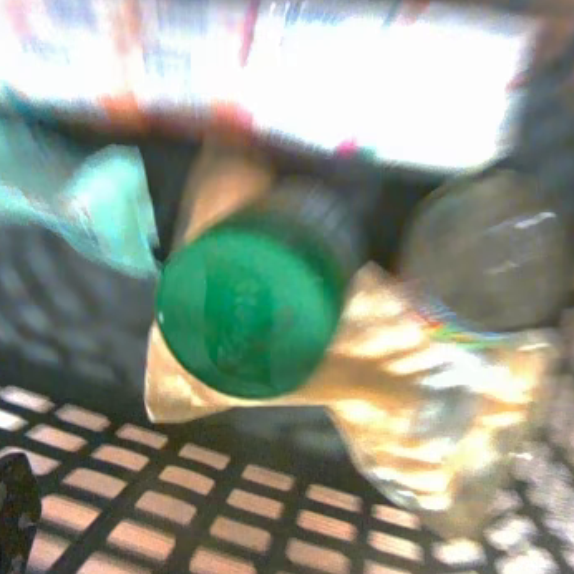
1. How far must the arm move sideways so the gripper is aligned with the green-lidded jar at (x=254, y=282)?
Left: 0.023m.
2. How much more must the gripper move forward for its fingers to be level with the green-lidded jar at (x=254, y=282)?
0.098m.
